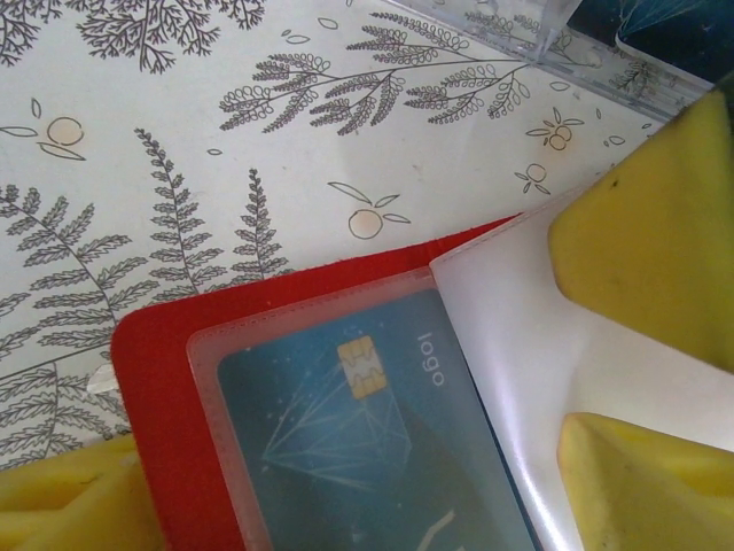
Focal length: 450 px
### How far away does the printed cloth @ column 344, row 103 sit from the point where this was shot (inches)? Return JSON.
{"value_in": 4.7}

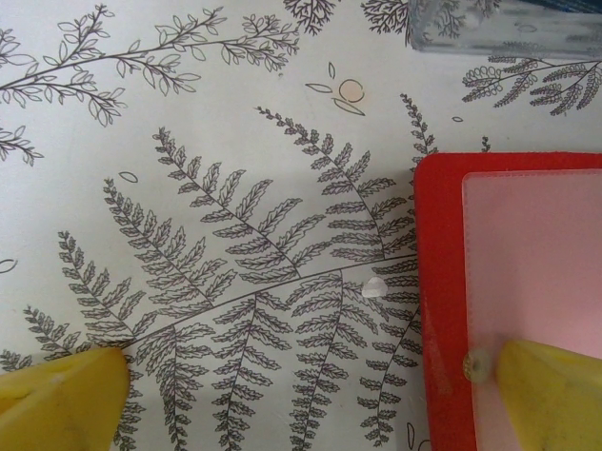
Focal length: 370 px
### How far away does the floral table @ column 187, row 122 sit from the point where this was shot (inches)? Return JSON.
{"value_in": 4.1}

